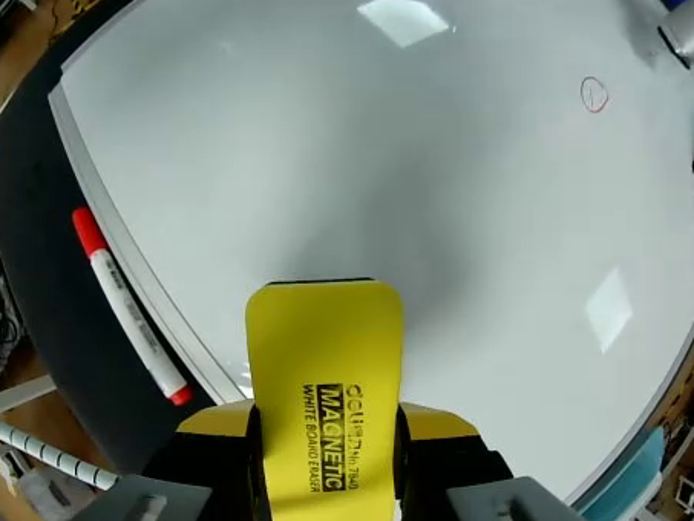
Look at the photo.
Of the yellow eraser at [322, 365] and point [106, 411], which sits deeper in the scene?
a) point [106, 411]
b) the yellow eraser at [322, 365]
a) point [106, 411]
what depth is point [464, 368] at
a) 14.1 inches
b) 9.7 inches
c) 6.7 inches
c) 6.7 inches
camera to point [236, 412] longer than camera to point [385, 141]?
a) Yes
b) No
b) No
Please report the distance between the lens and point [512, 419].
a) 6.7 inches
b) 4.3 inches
a) 6.7 inches
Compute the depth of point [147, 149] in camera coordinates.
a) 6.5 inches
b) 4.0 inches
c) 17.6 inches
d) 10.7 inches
a) 6.5 inches
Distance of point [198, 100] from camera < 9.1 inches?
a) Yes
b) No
a) Yes
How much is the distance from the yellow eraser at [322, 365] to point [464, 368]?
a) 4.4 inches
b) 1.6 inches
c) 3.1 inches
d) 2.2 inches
a) 4.4 inches
